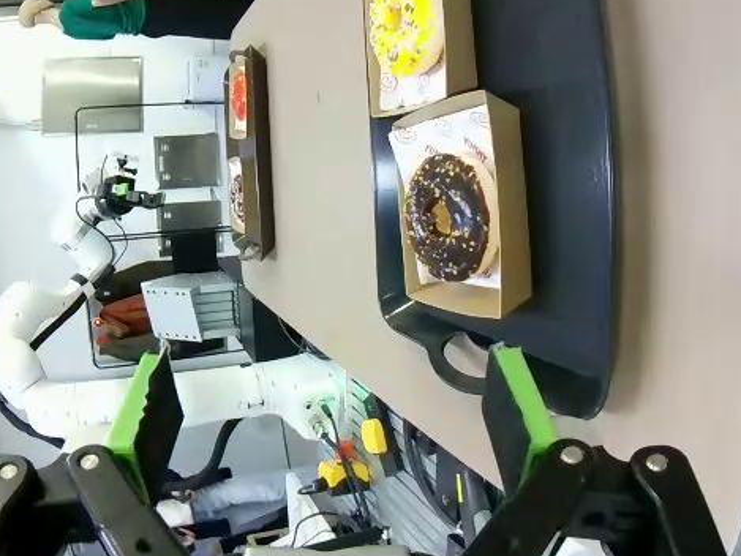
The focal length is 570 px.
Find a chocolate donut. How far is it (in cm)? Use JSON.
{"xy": [447, 215], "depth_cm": 40.2}
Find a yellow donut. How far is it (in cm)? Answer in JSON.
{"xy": [405, 32], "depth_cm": 42.8}
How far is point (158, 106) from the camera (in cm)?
442.9
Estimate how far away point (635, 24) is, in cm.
26.5
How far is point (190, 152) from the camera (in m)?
4.546
